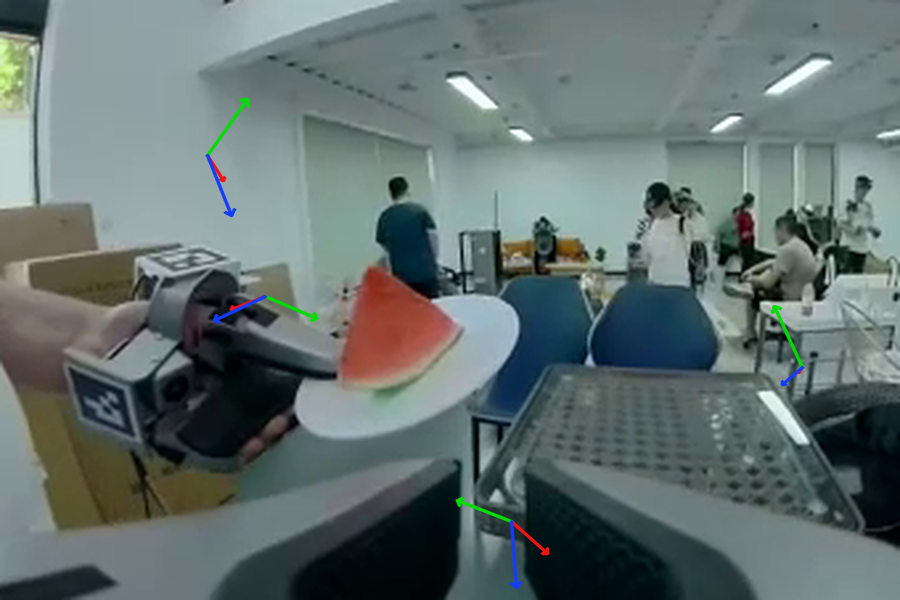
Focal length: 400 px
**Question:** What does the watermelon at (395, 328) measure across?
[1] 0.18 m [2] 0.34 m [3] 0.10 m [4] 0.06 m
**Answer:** 4

